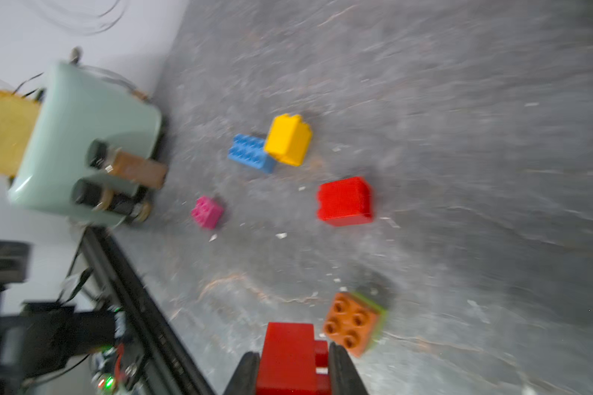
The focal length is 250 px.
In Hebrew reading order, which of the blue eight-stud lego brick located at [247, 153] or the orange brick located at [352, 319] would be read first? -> the orange brick
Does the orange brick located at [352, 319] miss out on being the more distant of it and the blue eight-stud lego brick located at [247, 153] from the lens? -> yes
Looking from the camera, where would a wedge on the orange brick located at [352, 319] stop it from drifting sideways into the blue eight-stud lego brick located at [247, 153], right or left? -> left
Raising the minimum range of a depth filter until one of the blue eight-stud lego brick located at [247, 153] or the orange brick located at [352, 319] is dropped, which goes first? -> the orange brick
